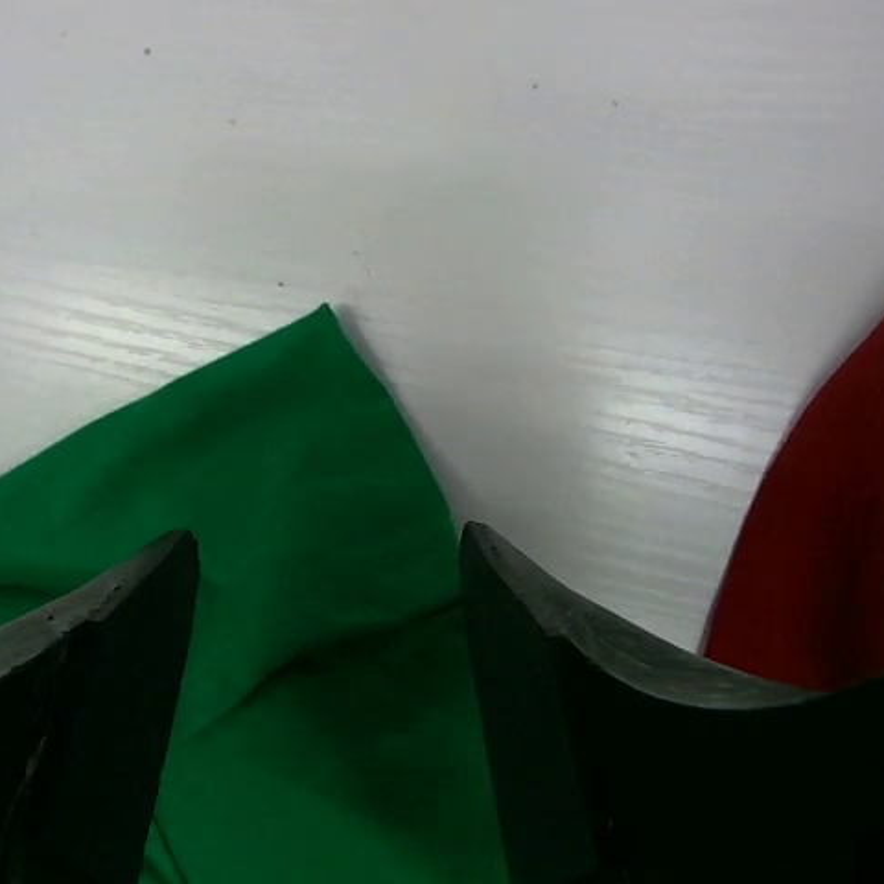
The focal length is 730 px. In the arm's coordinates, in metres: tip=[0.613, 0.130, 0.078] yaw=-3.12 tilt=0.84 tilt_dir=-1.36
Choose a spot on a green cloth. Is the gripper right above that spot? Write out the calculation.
Green cloth: pixel (326, 759)
Where the gripper would land: (354, 521)
Gap right in the picture ≈ -0.005 m
Gap up in the picture ≈ -0.056 m
Picture right, in the arm's axes = (cos(yaw), sin(yaw)) = (cos(-3.12), sin(-3.12)) = (-1.000, -0.022)
Picture up, in the arm's axes = (-sin(yaw), cos(yaw)) = (0.022, -1.000)
Move = gap right × picture right + gap up × picture up = -0.005 × (-1.000, -0.022) + (-0.056) × (0.022, -1.000) = (0.004, 0.056) m
New position = tip + move = (0.613, 0.130) + (0.004, 0.056) = (0.617, 0.186) m
Distance to move = √(0.004² + 0.056²) = 0.056 m
Lined up (within 0.02 m)? 0.056 ≥ 0.02, so no
